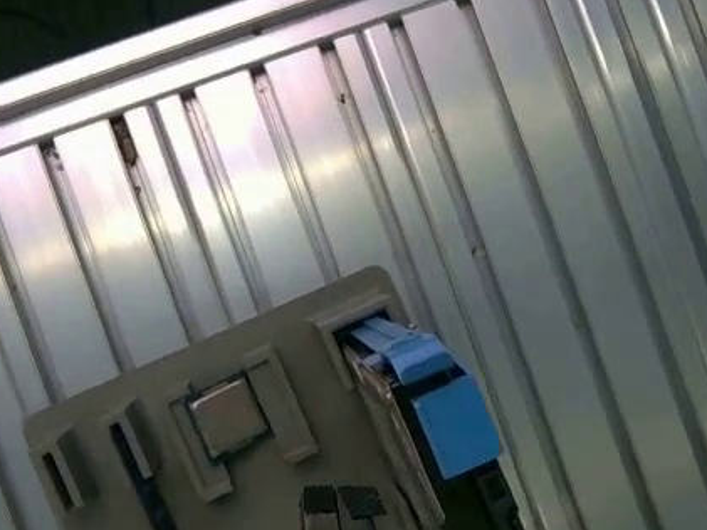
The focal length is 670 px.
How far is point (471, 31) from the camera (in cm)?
36.7
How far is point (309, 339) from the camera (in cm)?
34.8
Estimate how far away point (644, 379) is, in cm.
36.3
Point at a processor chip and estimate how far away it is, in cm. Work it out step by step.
Location: (229, 416)
Edge pixels: (214, 388), (243, 449)
Size in the image = √((243 − 214)² + (449 − 388)²) = 68 px
Physical size ≈ 3.4 cm
Distance = focal length × physical size ÷ size in the image = 670 × 3.4 ÷ 68 = 33.5 cm
